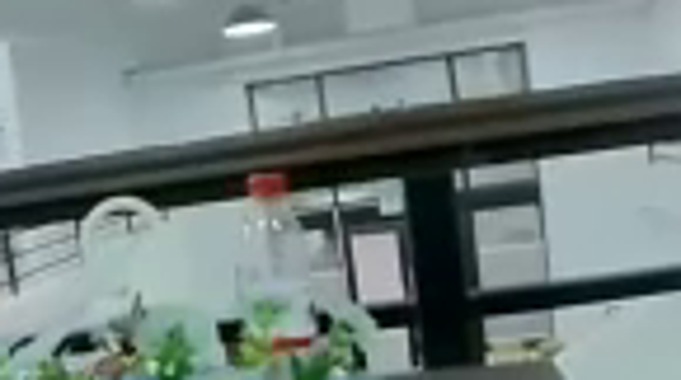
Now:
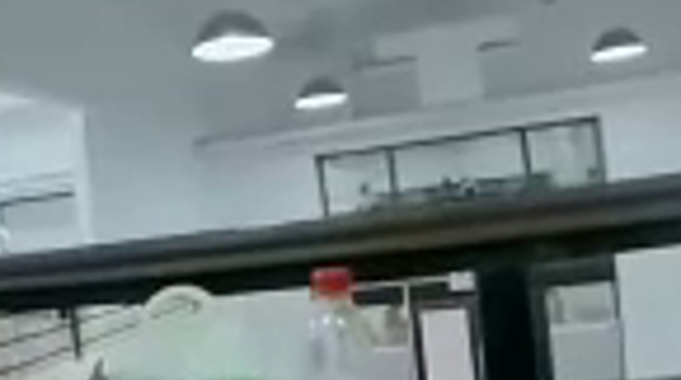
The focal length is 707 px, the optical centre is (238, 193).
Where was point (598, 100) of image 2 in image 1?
[524, 27]
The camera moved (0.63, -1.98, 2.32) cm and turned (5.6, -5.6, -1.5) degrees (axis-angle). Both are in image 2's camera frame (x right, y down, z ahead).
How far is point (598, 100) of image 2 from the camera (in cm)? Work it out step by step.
Same point in image 1: (524, 27)
Lens distortion: too large to triangulate
Estimated depth ≈ 656.0 cm
